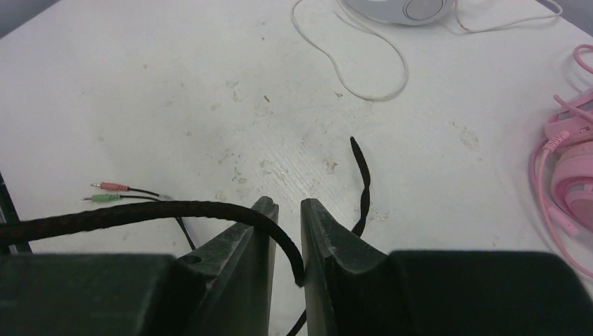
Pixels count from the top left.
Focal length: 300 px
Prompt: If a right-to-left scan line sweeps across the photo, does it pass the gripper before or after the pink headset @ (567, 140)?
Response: after

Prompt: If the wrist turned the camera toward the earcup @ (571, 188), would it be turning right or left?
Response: right

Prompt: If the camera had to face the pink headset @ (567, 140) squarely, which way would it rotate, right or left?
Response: right

